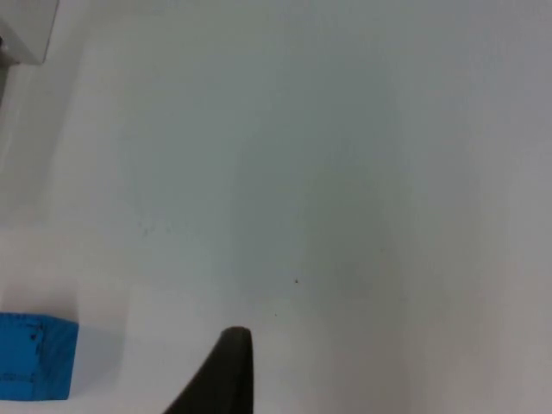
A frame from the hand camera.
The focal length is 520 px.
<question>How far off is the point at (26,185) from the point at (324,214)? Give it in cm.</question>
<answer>Estimated: 22.2 centimetres.</answer>
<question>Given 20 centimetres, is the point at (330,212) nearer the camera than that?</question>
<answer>No.</answer>
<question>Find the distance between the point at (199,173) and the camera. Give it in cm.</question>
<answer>The point at (199,173) sits about 39.1 centimetres away.</answer>
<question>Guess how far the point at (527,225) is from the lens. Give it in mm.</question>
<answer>About 368 millimetres from the camera.</answer>
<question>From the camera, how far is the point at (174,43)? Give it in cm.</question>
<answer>Roughly 42.7 centimetres.</answer>
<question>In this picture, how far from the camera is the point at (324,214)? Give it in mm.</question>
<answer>That's 377 millimetres.</answer>
